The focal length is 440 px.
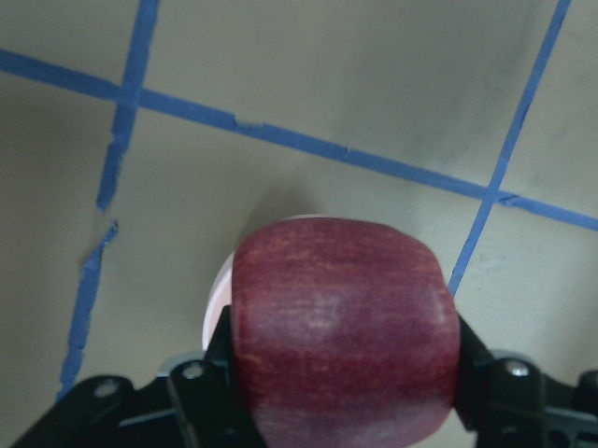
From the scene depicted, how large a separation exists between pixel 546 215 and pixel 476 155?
0.086 m

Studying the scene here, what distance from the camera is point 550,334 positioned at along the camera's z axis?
37.4 cm

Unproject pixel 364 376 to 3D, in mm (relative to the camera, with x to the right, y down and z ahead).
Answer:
(15, 41, 115)

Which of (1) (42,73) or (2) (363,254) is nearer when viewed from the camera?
(2) (363,254)

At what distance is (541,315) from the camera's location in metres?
0.364

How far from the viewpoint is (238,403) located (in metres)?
0.092

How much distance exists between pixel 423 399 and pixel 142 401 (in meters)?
0.074

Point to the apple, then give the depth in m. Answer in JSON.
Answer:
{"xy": [341, 328], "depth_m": 0.117}

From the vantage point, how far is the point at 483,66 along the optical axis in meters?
0.278

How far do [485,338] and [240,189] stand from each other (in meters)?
0.235

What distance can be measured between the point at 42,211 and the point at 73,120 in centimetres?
5.0

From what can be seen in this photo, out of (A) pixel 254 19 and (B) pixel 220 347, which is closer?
(B) pixel 220 347

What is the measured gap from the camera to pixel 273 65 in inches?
9.39

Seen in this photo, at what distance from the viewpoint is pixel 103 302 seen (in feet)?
0.818

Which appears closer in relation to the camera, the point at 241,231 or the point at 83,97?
the point at 83,97

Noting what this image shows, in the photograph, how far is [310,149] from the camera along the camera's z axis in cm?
25.9

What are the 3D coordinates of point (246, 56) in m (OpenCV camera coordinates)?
(-0.032, -0.088, 0.233)

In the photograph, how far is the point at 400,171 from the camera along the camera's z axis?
28.2cm
